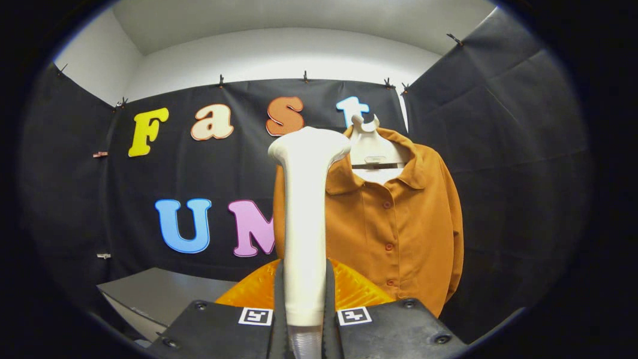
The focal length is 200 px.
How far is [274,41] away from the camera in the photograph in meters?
1.09

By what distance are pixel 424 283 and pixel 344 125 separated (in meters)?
0.94

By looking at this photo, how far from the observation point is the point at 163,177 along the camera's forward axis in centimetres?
76.0

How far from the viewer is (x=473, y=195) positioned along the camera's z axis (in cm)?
65.7

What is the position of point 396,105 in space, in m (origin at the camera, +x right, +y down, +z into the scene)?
(0.535, -0.572, 1.172)

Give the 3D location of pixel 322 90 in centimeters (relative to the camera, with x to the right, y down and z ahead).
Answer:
(2.7, -60.7, 105.5)

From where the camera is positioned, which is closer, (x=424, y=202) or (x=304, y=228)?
(x=304, y=228)

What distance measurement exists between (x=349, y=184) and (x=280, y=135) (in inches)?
26.97

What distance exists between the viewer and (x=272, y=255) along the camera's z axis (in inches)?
32.76

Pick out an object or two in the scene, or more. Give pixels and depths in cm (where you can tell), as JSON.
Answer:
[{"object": "white garment steamer", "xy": [305, 216], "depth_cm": 12.9}, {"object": "grey bench", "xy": [158, 293]}, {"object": "hanger", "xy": [372, 147]}, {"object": "orange shirt", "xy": [398, 222], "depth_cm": 37.0}]

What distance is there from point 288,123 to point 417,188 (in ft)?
2.54

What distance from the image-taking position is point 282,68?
3.435ft

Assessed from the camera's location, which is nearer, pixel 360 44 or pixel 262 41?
pixel 262 41

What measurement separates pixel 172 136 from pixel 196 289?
2.811ft

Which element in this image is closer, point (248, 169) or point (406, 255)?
point (406, 255)

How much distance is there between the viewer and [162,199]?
2.428ft

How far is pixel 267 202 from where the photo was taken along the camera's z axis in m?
0.87

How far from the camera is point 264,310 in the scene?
0.07 meters
